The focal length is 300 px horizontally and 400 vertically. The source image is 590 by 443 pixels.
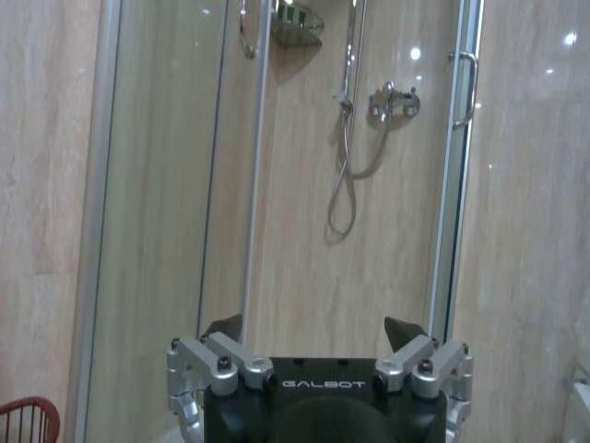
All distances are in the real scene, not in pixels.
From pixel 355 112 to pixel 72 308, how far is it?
1092 millimetres

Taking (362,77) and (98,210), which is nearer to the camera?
(98,210)

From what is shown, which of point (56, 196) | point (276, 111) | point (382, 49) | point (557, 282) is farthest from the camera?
point (276, 111)

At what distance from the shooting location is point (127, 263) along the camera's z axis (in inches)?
31.58

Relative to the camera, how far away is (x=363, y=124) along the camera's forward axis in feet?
4.10

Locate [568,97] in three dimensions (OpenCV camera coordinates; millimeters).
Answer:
(895, -319, 988)

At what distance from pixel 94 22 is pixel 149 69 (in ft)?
0.46

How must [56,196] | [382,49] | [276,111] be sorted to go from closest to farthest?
[56,196] < [382,49] < [276,111]

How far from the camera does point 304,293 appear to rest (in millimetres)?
1316

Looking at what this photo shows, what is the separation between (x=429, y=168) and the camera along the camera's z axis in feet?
3.75

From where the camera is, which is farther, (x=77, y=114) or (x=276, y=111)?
(x=276, y=111)

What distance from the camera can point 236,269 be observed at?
0.59m

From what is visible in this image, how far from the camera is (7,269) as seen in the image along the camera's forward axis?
600 millimetres

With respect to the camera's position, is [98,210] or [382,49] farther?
[382,49]

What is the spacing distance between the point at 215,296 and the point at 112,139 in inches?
16.12

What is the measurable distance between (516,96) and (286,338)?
3.745 feet

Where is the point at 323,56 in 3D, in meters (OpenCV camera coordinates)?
(0.105, -0.571, 1.339)

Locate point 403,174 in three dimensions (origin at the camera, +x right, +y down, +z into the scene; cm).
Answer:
(41.1, -15.0, 117.8)

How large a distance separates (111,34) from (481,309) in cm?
129.0

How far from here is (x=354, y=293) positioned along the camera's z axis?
48.45 inches

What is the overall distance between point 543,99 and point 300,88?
36.32 inches

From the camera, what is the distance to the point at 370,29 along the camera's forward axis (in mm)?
1263

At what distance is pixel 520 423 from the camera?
3.268 ft
